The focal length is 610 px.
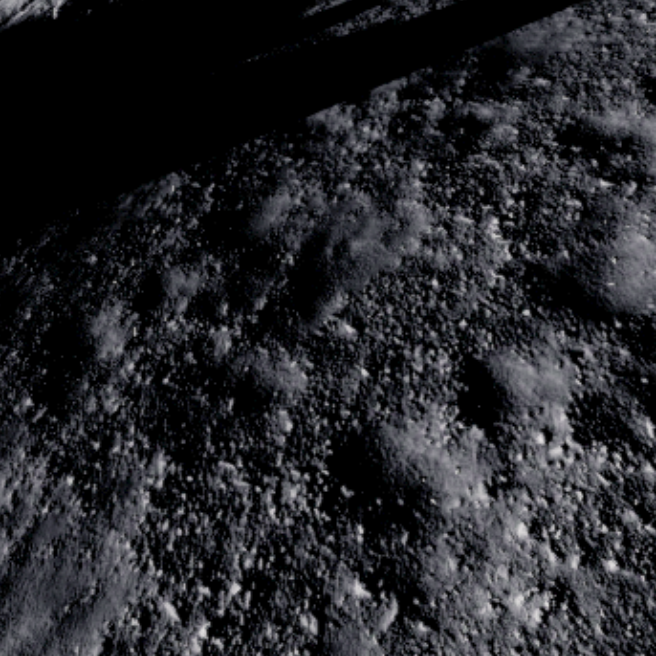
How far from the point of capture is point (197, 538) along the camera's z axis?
14.7 feet

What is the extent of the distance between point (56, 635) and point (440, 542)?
2.73 m

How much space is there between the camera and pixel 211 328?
619 cm

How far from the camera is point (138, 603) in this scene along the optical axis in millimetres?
4296

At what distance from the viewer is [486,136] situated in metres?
6.73

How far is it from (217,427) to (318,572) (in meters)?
1.71

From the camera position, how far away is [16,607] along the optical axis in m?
4.71

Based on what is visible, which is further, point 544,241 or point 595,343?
point 544,241

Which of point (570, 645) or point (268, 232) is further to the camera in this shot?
point (268, 232)

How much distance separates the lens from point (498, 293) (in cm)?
497

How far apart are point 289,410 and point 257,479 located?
63 cm

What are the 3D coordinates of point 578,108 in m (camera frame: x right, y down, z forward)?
(2.72, -2.38, 6.41)

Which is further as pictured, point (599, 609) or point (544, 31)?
point (544, 31)

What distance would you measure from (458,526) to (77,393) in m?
4.12

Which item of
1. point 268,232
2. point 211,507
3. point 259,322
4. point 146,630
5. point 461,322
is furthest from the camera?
point 268,232

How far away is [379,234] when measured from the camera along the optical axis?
6237mm

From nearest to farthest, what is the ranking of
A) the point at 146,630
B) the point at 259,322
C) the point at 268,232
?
the point at 146,630
the point at 259,322
the point at 268,232

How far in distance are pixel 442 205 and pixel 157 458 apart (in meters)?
3.56

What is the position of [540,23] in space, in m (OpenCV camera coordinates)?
(2.96, -4.19, 8.31)

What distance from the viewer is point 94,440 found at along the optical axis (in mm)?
5671

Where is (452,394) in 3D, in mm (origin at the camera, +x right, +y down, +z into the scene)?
(937, 503, 4446)

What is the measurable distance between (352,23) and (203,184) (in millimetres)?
5027

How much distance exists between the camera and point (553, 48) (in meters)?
7.61
